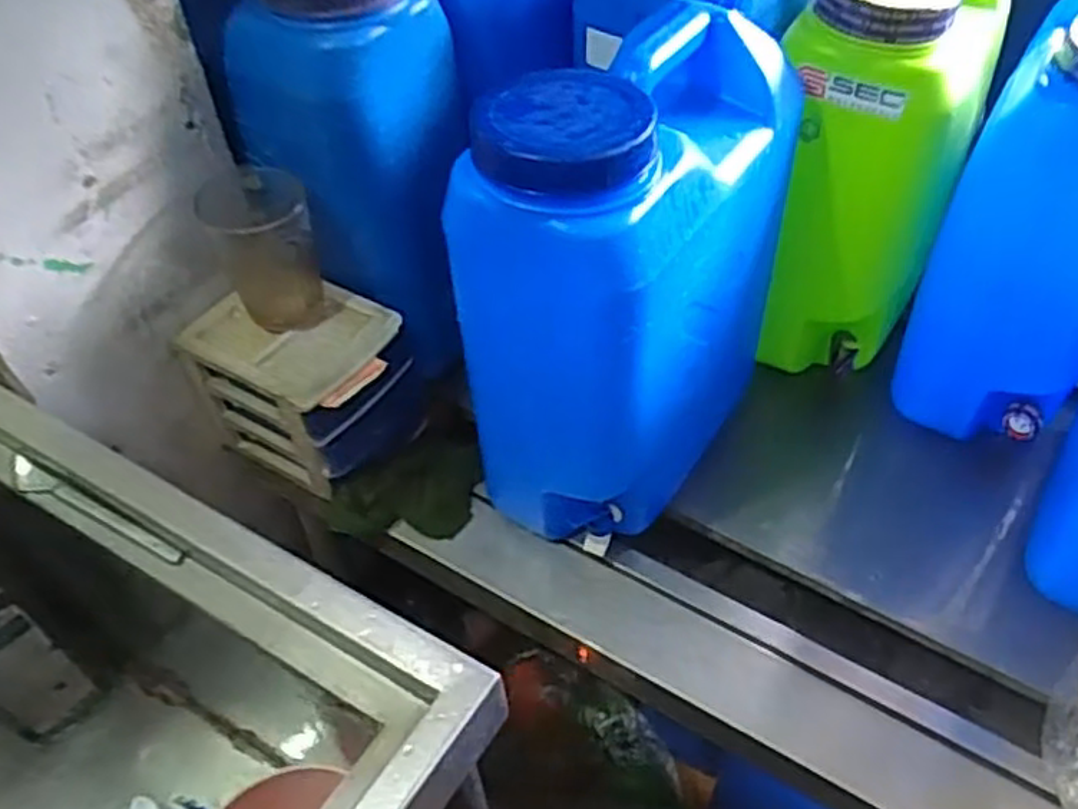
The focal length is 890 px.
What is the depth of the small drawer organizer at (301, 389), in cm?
86.8
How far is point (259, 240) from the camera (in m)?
0.77
